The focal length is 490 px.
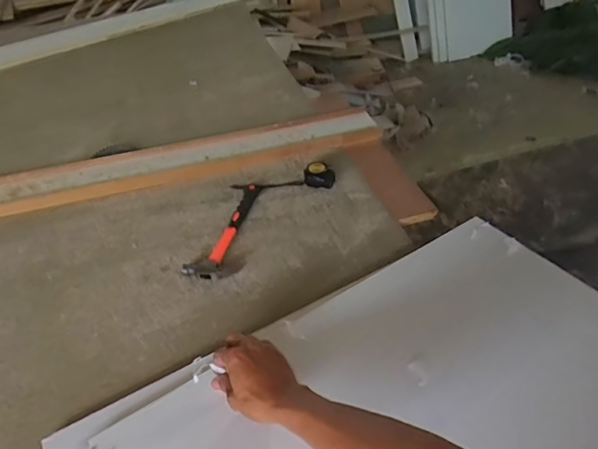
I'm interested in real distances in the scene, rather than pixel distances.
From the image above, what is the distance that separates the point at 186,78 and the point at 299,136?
51.8 cm

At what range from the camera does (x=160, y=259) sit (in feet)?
2.909

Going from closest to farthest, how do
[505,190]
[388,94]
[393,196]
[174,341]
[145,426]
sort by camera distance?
[145,426] → [174,341] → [393,196] → [505,190] → [388,94]

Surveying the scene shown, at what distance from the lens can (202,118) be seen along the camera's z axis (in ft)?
4.170

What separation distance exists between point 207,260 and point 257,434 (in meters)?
0.344

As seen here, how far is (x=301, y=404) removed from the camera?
520mm

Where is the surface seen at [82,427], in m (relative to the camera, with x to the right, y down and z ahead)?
(-0.278, 0.260, 0.626)

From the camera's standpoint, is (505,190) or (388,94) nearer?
(505,190)

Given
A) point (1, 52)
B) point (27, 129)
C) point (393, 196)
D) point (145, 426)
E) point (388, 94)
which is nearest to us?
point (145, 426)

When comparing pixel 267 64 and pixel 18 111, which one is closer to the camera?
pixel 18 111

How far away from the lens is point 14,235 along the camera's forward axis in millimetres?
942

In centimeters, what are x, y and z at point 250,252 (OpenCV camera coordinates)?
(-8.8, 5.1, 89.3)

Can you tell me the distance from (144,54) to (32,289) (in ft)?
3.186

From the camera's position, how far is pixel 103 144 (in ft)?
3.876

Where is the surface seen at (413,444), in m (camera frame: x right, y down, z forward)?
(0.096, 0.186, 0.412)

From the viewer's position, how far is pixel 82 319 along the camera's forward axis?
79.4cm

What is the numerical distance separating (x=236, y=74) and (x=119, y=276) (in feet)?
2.756

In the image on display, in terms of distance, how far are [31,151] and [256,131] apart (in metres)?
0.530

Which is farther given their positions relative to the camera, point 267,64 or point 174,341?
point 267,64

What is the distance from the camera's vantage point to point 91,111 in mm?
1290

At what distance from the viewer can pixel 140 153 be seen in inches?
44.19

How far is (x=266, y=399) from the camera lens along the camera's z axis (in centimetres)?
54.4

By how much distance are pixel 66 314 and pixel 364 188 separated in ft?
1.963
